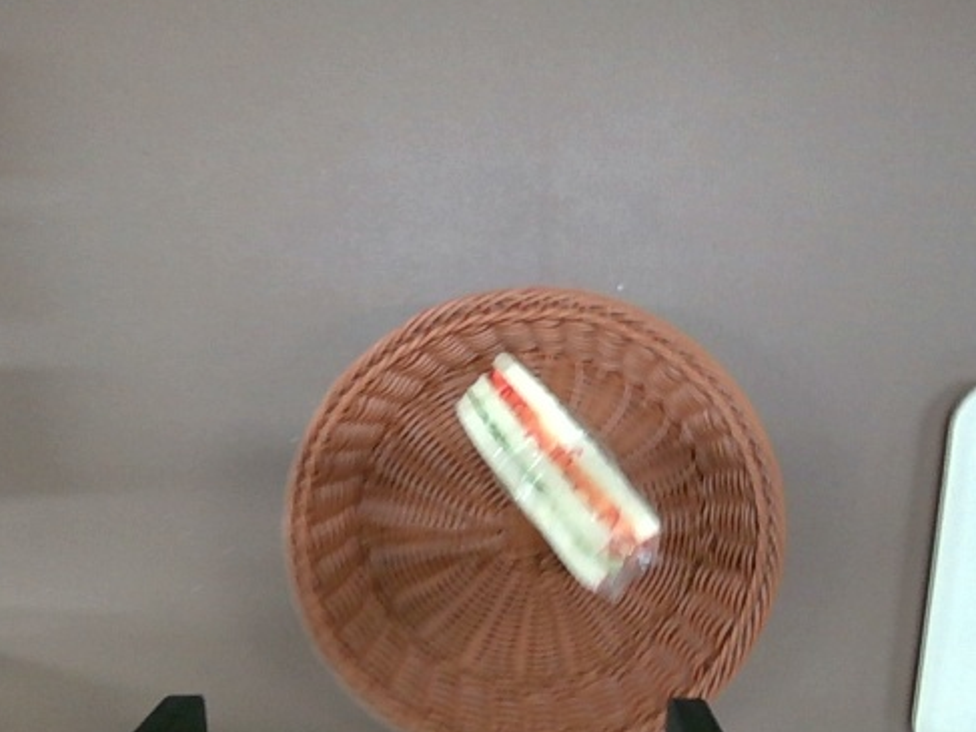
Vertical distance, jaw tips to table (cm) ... 34.4
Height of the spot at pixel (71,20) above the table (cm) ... 0.0
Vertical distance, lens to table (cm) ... 49.6
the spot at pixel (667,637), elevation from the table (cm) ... 2.1
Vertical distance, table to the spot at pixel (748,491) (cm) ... 4.9
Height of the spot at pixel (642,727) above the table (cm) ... 5.2
